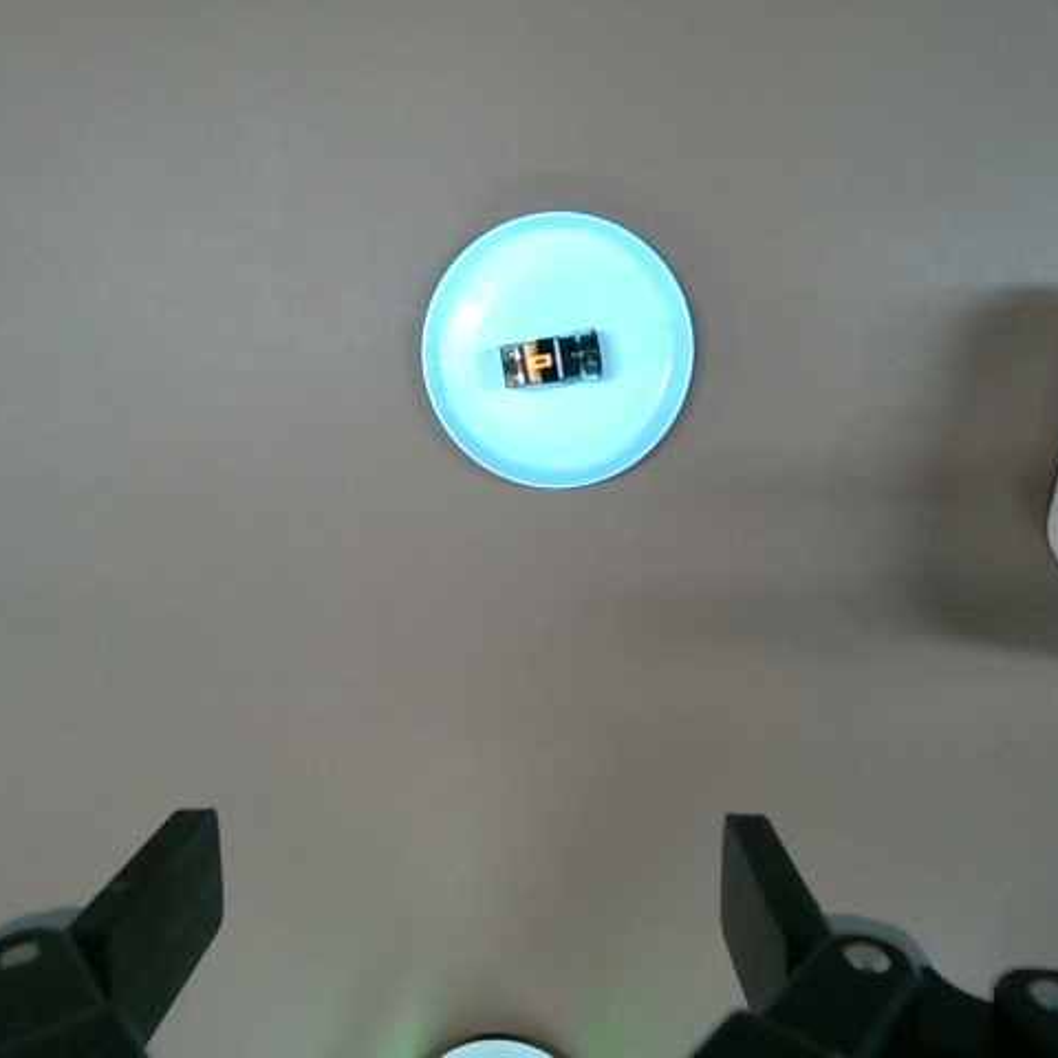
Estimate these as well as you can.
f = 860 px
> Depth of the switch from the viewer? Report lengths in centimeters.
Approximately 56.7 centimetres.
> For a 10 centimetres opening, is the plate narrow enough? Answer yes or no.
No
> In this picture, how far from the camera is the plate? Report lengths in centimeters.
It's 60.7 centimetres away.
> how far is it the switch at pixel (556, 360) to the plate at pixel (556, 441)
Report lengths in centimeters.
Somewhere around 6.4 centimetres.
